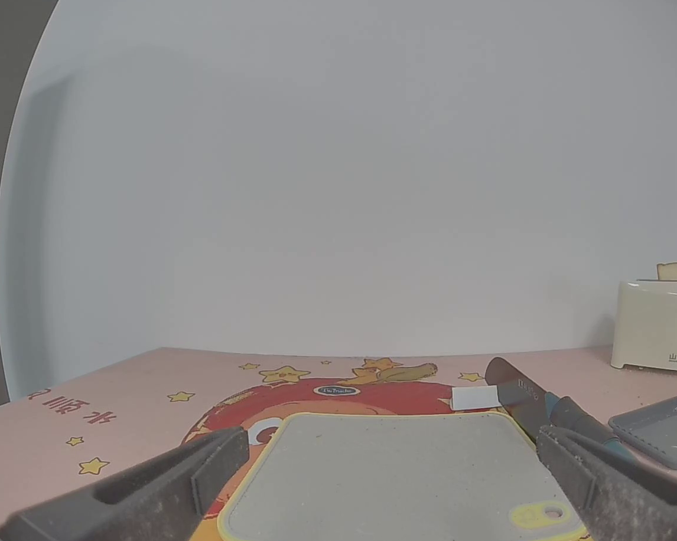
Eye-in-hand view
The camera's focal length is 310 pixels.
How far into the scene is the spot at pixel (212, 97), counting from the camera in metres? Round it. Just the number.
0.65
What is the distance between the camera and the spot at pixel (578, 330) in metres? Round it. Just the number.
0.55
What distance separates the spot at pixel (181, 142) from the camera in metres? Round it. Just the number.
0.65
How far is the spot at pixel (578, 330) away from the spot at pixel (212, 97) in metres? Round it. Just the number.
0.98
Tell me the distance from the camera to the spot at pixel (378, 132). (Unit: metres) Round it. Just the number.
0.60
